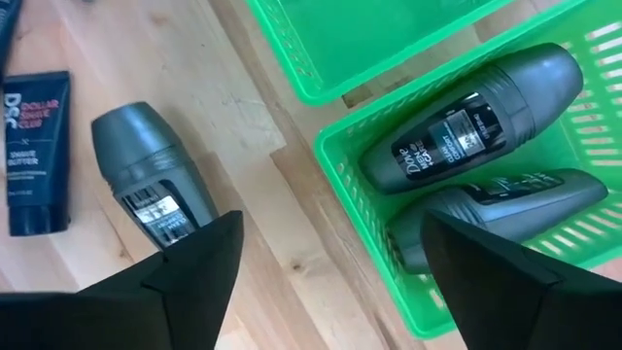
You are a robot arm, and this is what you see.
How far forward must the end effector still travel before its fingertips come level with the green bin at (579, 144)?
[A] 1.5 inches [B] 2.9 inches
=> B
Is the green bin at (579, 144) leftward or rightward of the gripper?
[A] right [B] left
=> A
